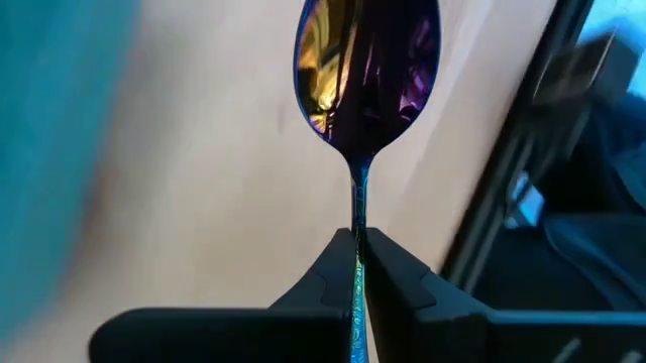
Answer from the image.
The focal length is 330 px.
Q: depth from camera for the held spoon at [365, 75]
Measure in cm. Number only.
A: 9.5
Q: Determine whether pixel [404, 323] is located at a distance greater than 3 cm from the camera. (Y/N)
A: Y.
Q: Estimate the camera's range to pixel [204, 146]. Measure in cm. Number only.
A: 20.1
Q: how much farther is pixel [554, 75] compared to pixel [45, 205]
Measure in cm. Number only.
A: 5.2
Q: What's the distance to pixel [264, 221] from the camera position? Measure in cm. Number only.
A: 20.8
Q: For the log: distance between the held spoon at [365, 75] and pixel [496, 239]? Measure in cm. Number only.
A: 20.1
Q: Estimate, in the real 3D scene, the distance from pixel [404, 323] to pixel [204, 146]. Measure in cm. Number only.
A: 17.2
